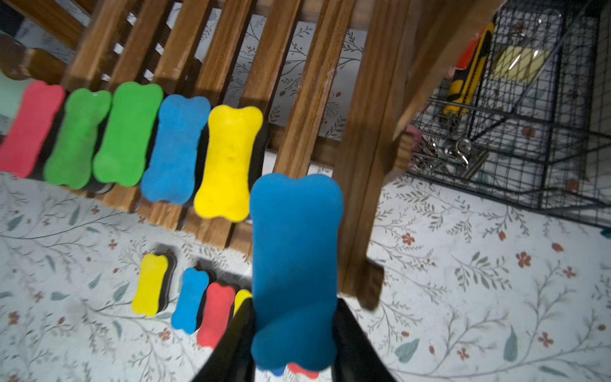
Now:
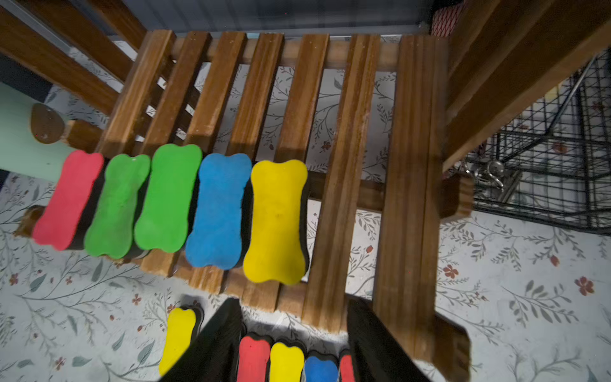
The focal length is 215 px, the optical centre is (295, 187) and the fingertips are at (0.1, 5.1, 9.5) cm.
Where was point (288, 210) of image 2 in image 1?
[241, 154]
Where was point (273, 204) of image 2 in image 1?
[227, 148]
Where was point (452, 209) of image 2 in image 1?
[391, 164]
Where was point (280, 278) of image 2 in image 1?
[227, 215]
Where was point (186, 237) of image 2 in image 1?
[142, 173]
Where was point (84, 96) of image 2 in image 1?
[45, 24]
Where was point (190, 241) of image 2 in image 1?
[146, 177]
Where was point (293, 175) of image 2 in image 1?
[249, 121]
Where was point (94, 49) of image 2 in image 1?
out of view
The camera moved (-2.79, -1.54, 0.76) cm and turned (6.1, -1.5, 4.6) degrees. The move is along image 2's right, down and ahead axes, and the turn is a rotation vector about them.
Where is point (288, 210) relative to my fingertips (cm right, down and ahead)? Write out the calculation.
Match in image 1: (241, 154)
Lens distortion: small
With the camera's turn undone = (241, 154) rotated by (-6.1, 1.5, -4.6) degrees = (246, 181)
Parallax in x = 246 - 288 = -42 px
Pixels from centre = 246 - 295 = -49 px
Depth = (focal length × move right - pixels from centre × move ahead) / parallax = (215 × (-2.79) - (-49) × 0.76) / (-42) = (-599.85 - (-37.24)) / (-42) = -562.61 / (-42) = 13.4 cm
Right of the camera = (x - centre x) × depth / focal length = (288 - 295) × 13.4 / 215 = -0.4 cm
Down from the camera = (y - centre y) × depth / focal length = (210 - 187) × 13.4 / 215 = 1.4 cm
From the fingertips = (right, down, depth) - fingertips = (-0.4, 1.4, 13.4) - (0.1, 5.1, 9.5) = (-0.5, -3.7, 3.9) cm
If I closed now, would that point be between the fingertips? no
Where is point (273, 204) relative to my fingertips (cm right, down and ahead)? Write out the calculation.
Match in image 1: (227, 148)
Lens distortion: small
With the camera's turn undone = (227, 148) rotated by (-6.1, 1.5, -4.6) degrees = (232, 177)
Parallax in x = 232 - 273 = -41 px
Pixels from centre = 232 - 295 = -63 px
Depth = (focal length × move right - pixels from centre × move ahead) / parallax = (215 × (-2.79) - (-63) × 0.76) / (-41) = (-599.85 - (-47.88)) / (-41) = -551.97 / (-41) = 13.5 cm
Right of the camera = (x - centre x) × depth / focal length = (273 - 295) × 13.5 / 215 = -1.4 cm
Down from the camera = (y - centre y) × depth / focal length = (204 - 187) × 13.5 / 215 = 1.1 cm
From the fingertips = (right, down, depth) - fingertips = (-1.4, 1.1, 13.5) - (0.1, 5.1, 9.5) = (-1.5, -4.0, 4.0) cm
If I closed now, would that point be between the fingertips? no
